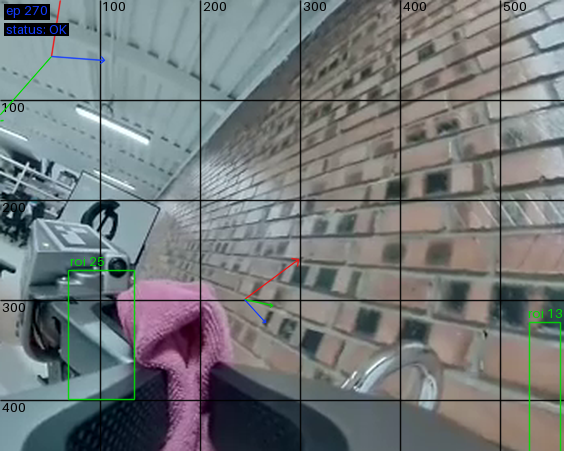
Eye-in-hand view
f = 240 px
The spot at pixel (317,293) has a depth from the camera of 50.4 centimetres.
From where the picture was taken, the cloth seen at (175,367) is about 8.3 centimetres away.
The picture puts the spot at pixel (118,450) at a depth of 4.9 centimetres.
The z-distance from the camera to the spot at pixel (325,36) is 105.0 centimetres.
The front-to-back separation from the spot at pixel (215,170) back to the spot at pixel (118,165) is 231.9 centimetres.
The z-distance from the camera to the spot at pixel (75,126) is 298.2 centimetres.
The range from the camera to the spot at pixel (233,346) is 60.8 centimetres.
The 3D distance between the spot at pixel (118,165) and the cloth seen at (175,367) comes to 505.3 centimetres.
